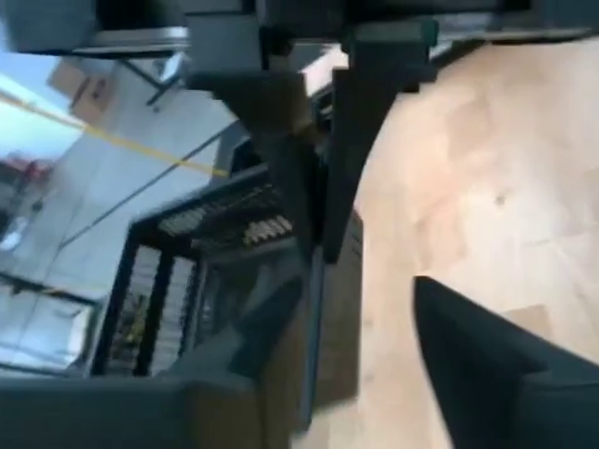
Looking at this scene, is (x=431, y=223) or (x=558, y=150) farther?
(x=431, y=223)

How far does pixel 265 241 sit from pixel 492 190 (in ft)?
0.672

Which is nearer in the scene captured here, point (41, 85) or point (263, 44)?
point (263, 44)

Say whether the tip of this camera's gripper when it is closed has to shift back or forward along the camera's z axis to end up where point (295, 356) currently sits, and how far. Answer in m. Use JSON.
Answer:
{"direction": "back", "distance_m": 0.026}

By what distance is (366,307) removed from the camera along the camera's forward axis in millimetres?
366

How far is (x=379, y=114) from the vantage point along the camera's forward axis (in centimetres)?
11.9

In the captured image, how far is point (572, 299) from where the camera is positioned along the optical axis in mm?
251

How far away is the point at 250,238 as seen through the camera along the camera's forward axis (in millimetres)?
244

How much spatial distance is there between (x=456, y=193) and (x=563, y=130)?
0.096 metres

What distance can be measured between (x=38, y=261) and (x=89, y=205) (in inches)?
39.73

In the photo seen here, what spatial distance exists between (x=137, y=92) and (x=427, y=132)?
17.646ft

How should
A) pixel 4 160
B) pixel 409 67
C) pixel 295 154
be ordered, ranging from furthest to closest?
pixel 4 160, pixel 295 154, pixel 409 67

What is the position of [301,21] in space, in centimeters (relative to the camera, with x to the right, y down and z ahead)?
(0.1, -5.6, 11.2)

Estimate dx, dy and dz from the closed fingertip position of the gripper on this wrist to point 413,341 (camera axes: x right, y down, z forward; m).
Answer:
(0.075, 0.073, 0.210)

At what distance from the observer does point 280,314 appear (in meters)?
0.080

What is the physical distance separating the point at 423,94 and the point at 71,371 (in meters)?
2.686

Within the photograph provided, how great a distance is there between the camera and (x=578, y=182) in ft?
0.921

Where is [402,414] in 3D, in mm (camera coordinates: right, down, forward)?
(78, 144, 298)

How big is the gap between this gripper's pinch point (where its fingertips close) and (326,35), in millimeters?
76

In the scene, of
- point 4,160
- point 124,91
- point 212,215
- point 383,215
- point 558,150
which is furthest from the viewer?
point 124,91

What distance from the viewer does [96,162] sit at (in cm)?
497.0

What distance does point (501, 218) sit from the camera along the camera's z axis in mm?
311

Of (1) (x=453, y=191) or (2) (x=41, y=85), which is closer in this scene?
(1) (x=453, y=191)

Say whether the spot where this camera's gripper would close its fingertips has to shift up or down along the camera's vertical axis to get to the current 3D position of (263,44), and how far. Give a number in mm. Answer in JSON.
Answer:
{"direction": "up", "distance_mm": 71}

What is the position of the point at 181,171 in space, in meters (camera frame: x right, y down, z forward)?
(-0.870, -0.394, 3.065)

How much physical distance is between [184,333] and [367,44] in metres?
0.211

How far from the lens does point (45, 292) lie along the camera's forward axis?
2717mm
